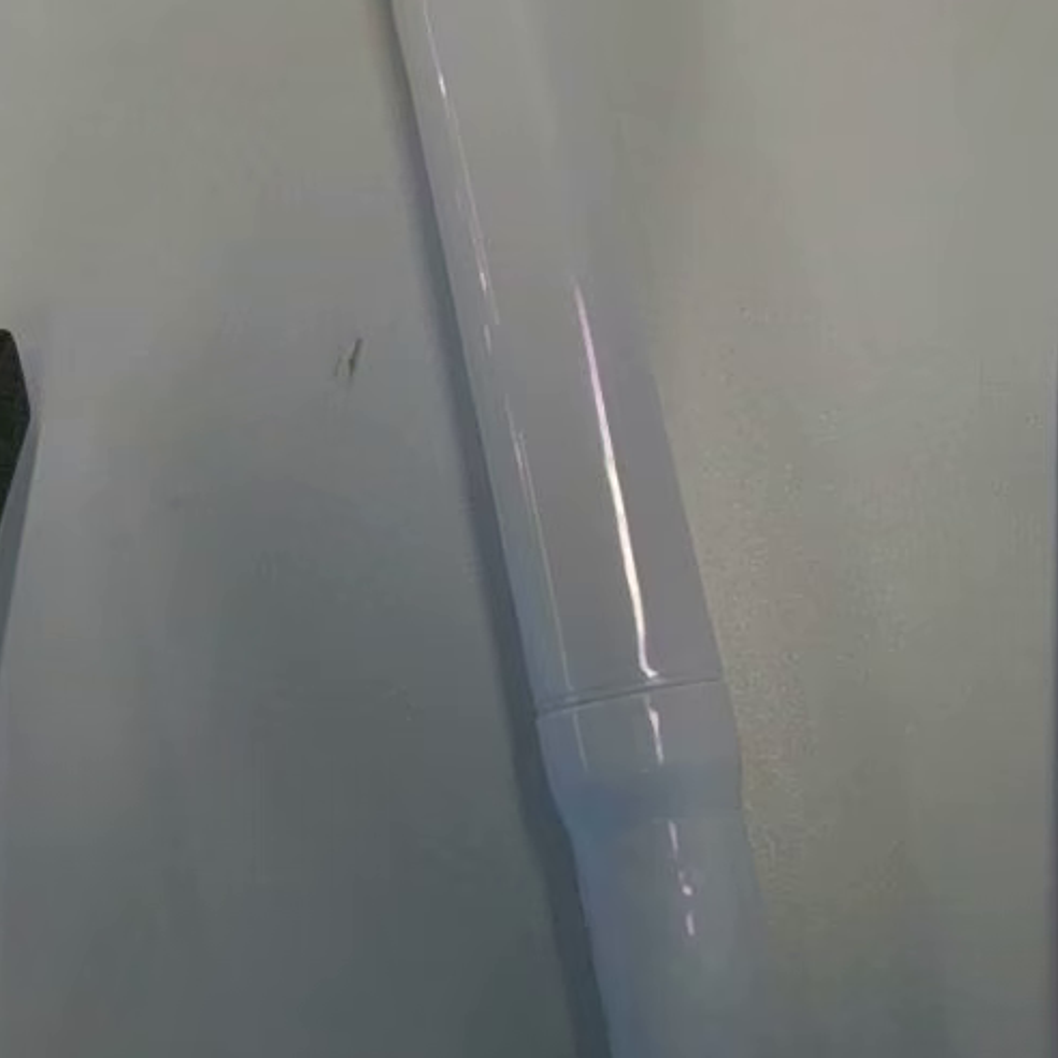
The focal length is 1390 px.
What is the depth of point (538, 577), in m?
0.121
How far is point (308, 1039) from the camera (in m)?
0.117
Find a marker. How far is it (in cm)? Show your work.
Position in the image: (639, 732)
Edge pixels: (478, 431), (655, 394)
Apparent size = sqrt((655 - 478)**2 + (431 - 394)**2) = 181 px
Real size ~ 1.6 cm
Distance = focal length * real size / apparent size = 1390 * 1.6 / 181 = 12.3 cm
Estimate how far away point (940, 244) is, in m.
0.143
